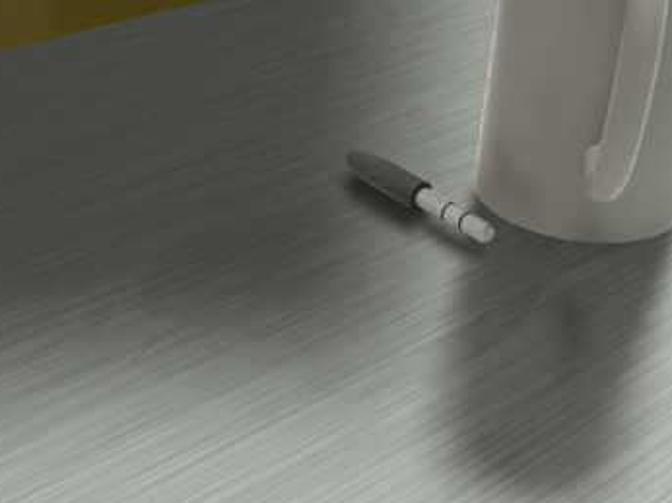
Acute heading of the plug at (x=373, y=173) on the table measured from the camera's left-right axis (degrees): 51
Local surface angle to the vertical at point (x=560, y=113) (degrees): 0
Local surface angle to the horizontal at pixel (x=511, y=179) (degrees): 90
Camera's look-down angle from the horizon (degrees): 30
